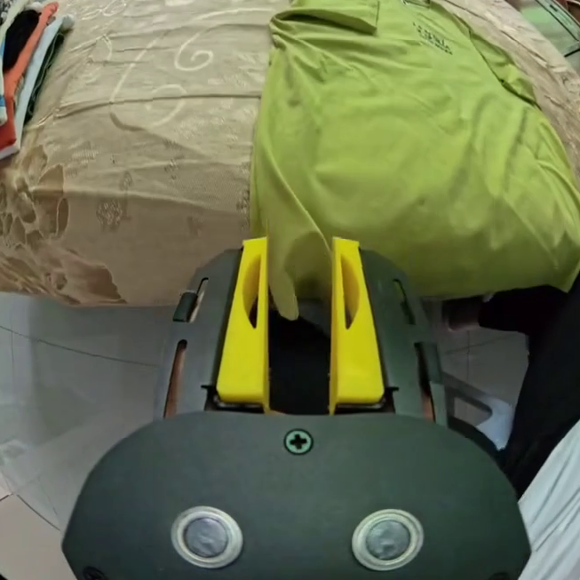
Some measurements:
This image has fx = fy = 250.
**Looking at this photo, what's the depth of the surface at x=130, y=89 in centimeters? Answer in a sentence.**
The photo places the surface at x=130, y=89 at a depth of 23.6 centimeters.

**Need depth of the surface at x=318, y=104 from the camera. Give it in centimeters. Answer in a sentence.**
Seen from the camera, the surface at x=318, y=104 lies at a depth of 25.3 centimeters.

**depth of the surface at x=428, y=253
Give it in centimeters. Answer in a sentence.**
From the viewpoint of this photo, the surface at x=428, y=253 is 27.2 centimeters away.

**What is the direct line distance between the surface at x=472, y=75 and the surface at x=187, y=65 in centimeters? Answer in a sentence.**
The 3D distance between the surface at x=472, y=75 and the surface at x=187, y=65 comes to 58.1 centimeters.

